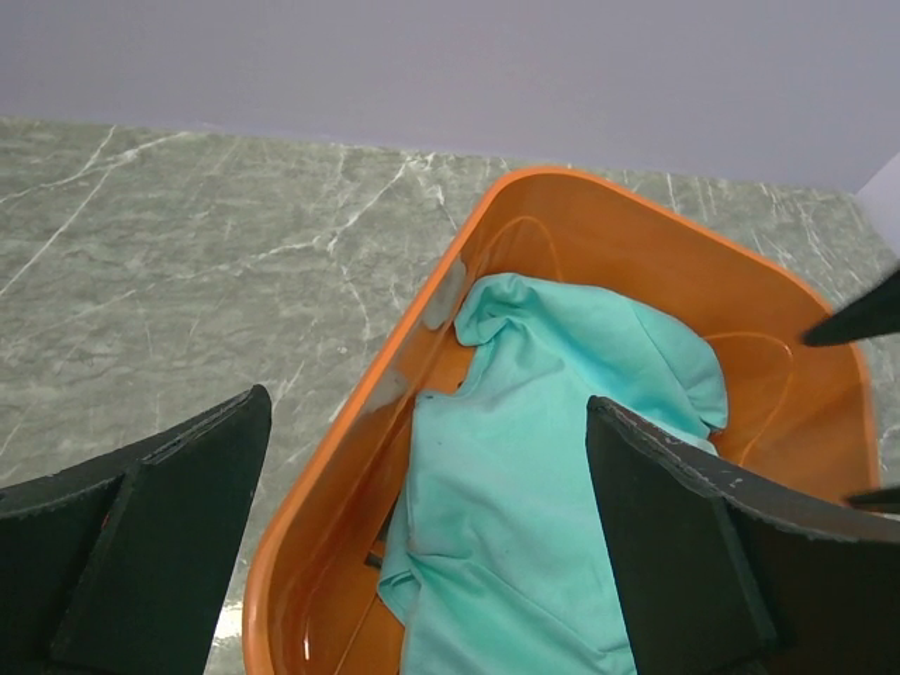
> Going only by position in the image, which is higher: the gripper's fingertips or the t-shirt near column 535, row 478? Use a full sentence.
In the image, the gripper's fingertips appear higher than the t-shirt near column 535, row 478.
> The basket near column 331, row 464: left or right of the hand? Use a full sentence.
Aligning the TCP with the basket near column 331, row 464 requires a shift to the left.
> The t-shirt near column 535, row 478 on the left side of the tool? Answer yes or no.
no
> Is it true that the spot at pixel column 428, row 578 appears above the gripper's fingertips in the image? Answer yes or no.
No.
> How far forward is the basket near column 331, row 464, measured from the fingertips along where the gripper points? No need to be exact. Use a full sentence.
Along where the gripper points, the separation between its tips and the basket near column 331, row 464 is 31 mm.
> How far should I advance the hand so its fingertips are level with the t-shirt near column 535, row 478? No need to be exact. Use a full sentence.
Looking down the gripper's axis, the fingertips are behind the t-shirt near column 535, row 478 by 77 mm.
